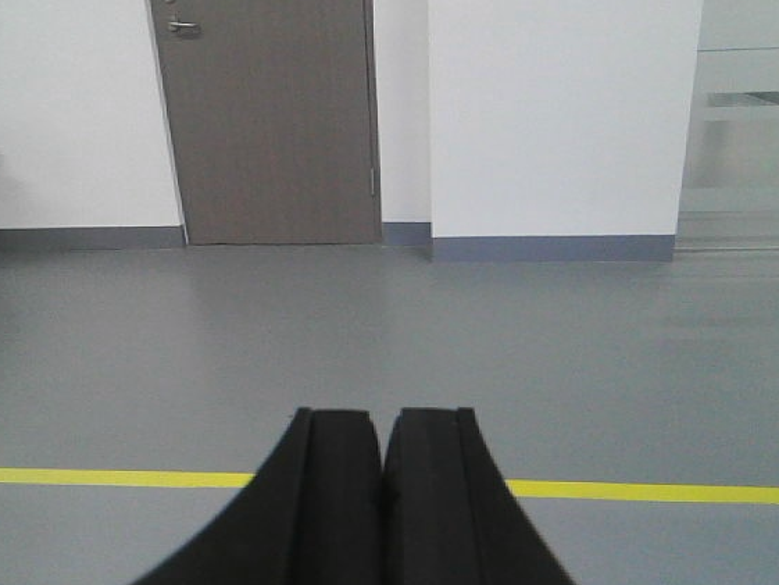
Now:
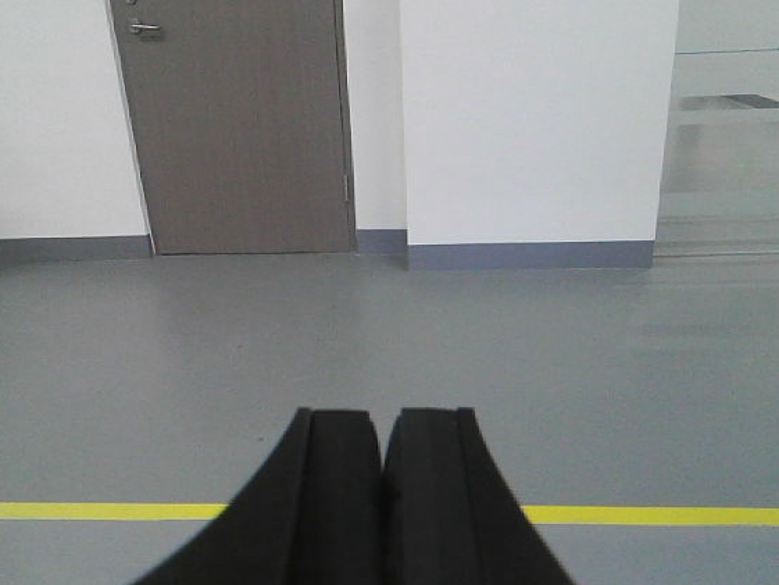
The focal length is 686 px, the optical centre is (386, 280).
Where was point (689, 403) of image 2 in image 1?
[704, 391]
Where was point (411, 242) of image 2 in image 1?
[435, 234]
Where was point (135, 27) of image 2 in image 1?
[173, 24]
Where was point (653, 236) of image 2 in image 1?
[674, 231]
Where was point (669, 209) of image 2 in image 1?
[692, 204]
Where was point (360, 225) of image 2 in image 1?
[385, 218]
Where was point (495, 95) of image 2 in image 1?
[519, 91]
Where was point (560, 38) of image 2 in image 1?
[584, 35]
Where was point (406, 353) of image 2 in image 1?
[429, 340]
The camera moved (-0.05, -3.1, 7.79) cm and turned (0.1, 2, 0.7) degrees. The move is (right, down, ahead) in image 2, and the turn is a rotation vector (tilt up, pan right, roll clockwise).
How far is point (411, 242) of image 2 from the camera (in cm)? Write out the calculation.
Match in image 1: (435, 234)
Lens distortion: small
With the camera's turn undone = (435, 234) rotated by (-0.1, -2, -0.7) degrees = (410, 235)
Parallax in y = 235 - 242 = -7 px, too small to triangulate
Depth ≈ 272.2 cm
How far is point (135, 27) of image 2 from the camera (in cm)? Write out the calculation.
Match in image 1: (173, 24)
Lens distortion: small
With the camera's turn undone = (173, 24) rotated by (-0.1, -2, -0.7) degrees = (143, 25)
Parallax in x = 143 - 135 = 8 px, too small to triangulate
Depth ≈ 271.6 cm
